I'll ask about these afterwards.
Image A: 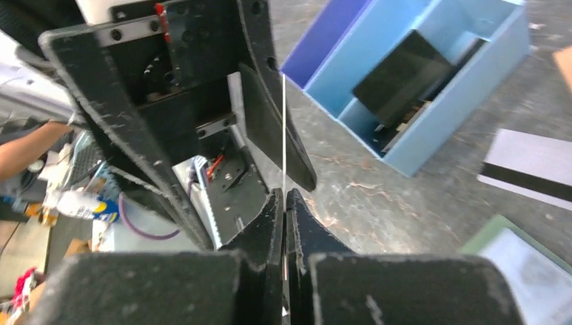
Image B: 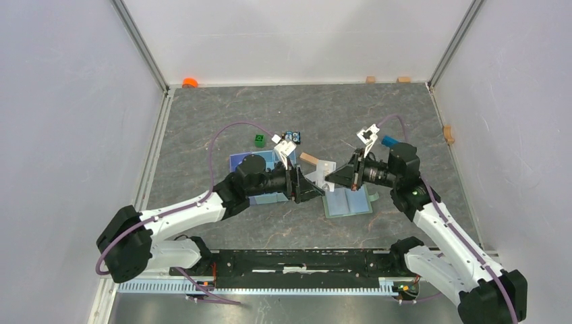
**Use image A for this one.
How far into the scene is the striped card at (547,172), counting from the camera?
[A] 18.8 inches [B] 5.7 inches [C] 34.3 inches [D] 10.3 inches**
D

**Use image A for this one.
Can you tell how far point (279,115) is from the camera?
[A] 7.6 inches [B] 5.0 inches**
A

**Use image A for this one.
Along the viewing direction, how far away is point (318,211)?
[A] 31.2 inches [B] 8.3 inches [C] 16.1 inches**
C

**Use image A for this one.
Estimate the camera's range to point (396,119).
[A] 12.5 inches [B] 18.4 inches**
A

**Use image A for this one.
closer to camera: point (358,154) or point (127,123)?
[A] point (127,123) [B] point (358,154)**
A

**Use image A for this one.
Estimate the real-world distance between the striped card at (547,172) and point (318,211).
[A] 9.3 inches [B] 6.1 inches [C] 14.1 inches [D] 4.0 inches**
A

